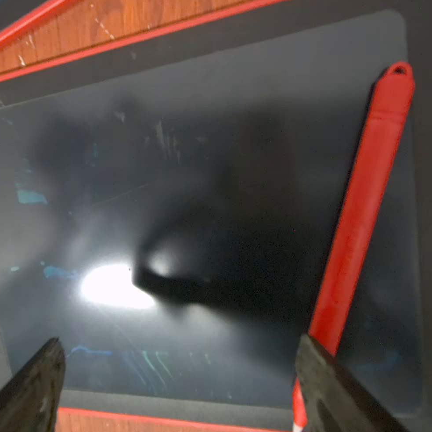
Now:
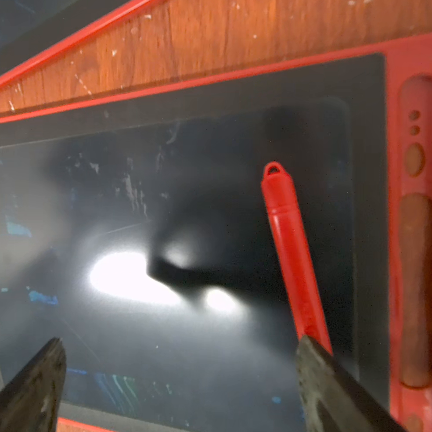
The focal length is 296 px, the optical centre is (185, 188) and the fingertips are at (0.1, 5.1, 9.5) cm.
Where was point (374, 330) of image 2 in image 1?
out of view
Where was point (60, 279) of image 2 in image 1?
[81, 249]
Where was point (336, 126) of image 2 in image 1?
[388, 44]
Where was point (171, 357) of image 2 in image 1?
[209, 323]
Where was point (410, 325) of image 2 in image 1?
out of view
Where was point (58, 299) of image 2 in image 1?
[78, 272]
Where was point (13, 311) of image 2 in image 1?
[24, 292]
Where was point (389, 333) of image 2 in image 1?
out of view
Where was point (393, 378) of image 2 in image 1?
out of view
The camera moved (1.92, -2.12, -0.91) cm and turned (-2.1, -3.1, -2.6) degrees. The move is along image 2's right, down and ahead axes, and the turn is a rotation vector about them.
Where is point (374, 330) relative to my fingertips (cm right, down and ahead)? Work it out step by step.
In image 1: out of view, so can't triangulate
Depth ≈ 9.6 cm
Right of the camera ≈ 6.1 cm
Down from the camera ≈ 4.3 cm
Offset = (right, down, depth) - fingertips = (6.1, 4.3, 9.6) - (0.1, 5.1, 9.5) = (6.0, -0.8, 0.1) cm
Between the fingers? no
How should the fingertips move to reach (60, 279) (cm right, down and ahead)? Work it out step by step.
In image 1: (81, 249)
Lens distortion: small
Without the rotation = (81, 249) rotated by (2.1, 3.1, 2.6) degrees = (97, 233)
Shift in y = 233 - 279 = -46 px
Pixels from centre = 233 - 188 = 45 px
Depth = (focal length · move down - pixels from centre · move ahead) / shift = (296 · (-2.12) - 45 · (-0.91)) / (-46) = (-627.52 - (-40.95)) / (-46) = -586.57 / (-46) = 12.8 cm
Right of the camera ≈ -5.4 cm
Down from the camera ≈ 3.7 cm
Offset = (right, down, depth) - fingertips = (-5.4, 3.7, 12.8) - (0.1, 5.1, 9.5) = (-5.5, -1.4, 3.3) cm
Between the fingers? no
